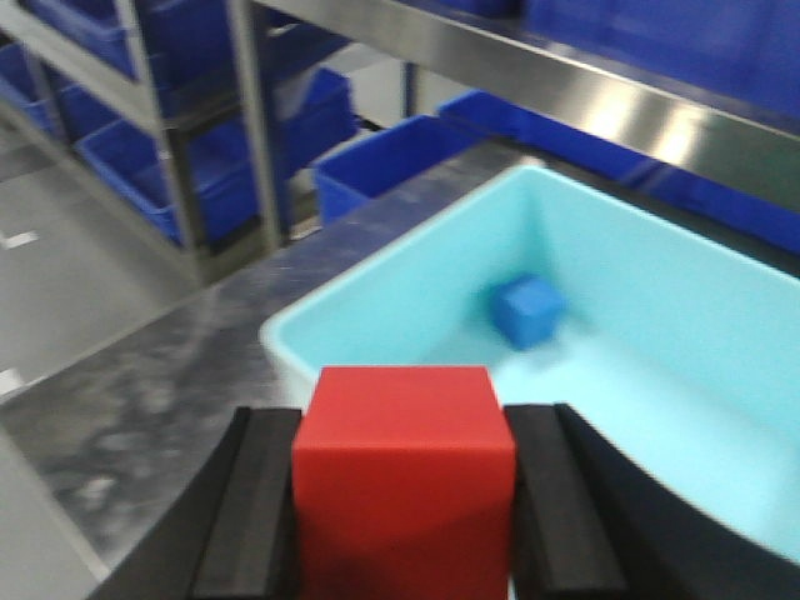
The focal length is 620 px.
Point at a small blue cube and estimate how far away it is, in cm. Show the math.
Pixel: (526, 310)
Edges: (493, 325), (561, 295)
Apparent size = √((561 − 493)² + (325 − 295)²) = 74 px
Physical size ≈ 5.2 cm
Distance from the camera = focal length × physical size / apparent size = 620 × 5.2 / 74 = 43.6 cm
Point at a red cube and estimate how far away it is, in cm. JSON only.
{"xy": [404, 481], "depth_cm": 9.2}
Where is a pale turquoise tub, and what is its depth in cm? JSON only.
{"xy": [699, 376], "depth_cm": 40.7}
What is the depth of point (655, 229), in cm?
37.9
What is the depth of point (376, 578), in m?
0.098
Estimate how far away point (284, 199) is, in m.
1.044
